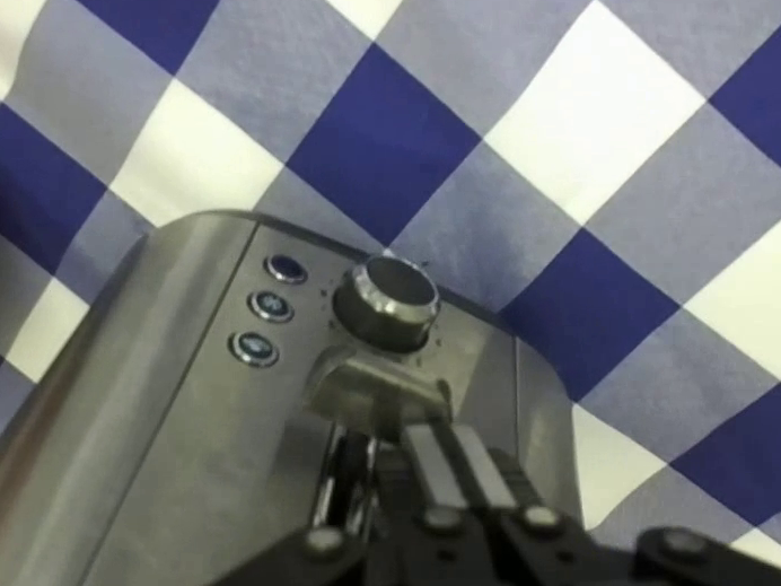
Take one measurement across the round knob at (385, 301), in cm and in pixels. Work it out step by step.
True span ~ 2.6 cm
Opposite edges: (342, 280), (432, 325)
Span in pixels = sqrt((432 - 342)**2 + (325 - 280)**2) = 101 px
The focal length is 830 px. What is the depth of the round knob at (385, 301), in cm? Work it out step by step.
Distance = focal length * true span / span in pixels = 830 * 2.6 / 101 = 21.4 cm
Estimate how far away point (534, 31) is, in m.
0.223
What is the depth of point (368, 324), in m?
0.209
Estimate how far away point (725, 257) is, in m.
0.246
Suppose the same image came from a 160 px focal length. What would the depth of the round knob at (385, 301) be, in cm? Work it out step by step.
Distance = focal length * true span / span in pixels = 160 * 2.6 / 101 = 4.1 cm
